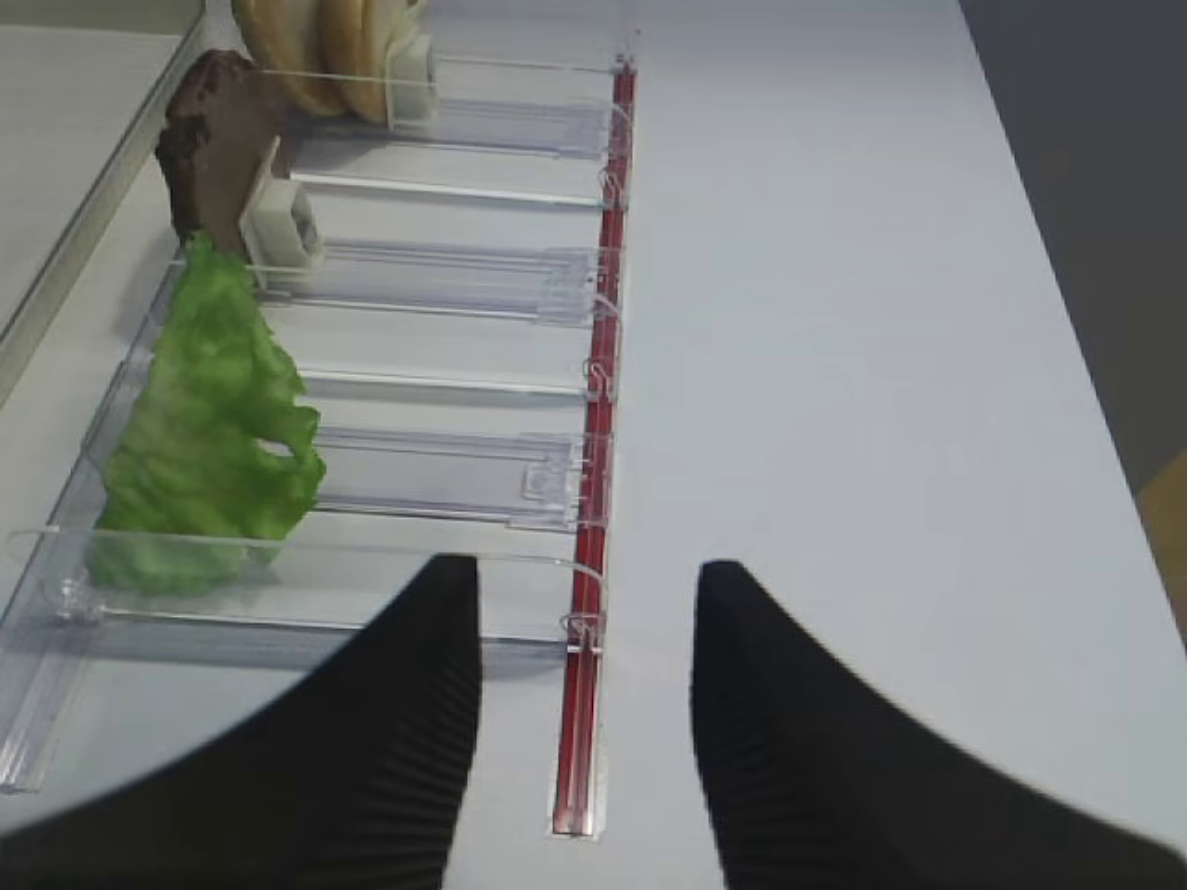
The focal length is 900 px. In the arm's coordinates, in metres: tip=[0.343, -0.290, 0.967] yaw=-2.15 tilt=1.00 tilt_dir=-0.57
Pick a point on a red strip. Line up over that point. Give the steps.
Red strip: at (583, 672)
Spot straight below the gripper: (599, 848)
Offset right in the picture ~ -0.005 m
Offset up in the picture ~ 0.052 m
Picture right, in the arm's axes = (cos(yaw), sin(yaw)) = (cos(-2.15), sin(-2.15)) = (-0.547, -0.837)
Picture up, in the arm's axes = (-sin(yaw), cos(yaw)) = (0.837, -0.547)
Move = offset right * picture right + offset up * picture up = -0.005 * (-0.547, -0.837) + 0.052 * (0.837, -0.547) = (0.046, -0.024) m
Target = tip + move = (0.343, -0.290) + (0.046, -0.024) = (0.389, -0.314) m
Distance to move = sqrt(0.046**2 + (-0.024)**2) = 0.052 m
Already lined up (within 0.02 m)? 0.052 >= 0.02, so no
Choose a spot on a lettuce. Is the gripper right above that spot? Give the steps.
Lettuce: at (191, 468)
Spot straight below the gripper: (599, 848)
Offset right in the picture ~ -0.125 m
Offset up in the picture ~ 0.100 m
Picture right, in the arm's axes = (cos(yaw), sin(yaw)) = (cos(-2.15), sin(-2.15)) = (-0.547, -0.837)
Picture up, in the arm's axes = (-sin(yaw), cos(yaw)) = (0.837, -0.547)
Move = offset right * picture right + offset up * picture up = -0.125 * (-0.547, -0.837) + 0.100 * (0.837, -0.547) = (0.152, 0.050) m
Target = tip + move = (0.343, -0.290) + (0.152, 0.050) = (0.495, -0.240) m
Distance to move = sqrt(0.152**2 + 0.050**2) = 0.160 m
Lined up (within 0.02 m)? 0.160 >= 0.02, so no
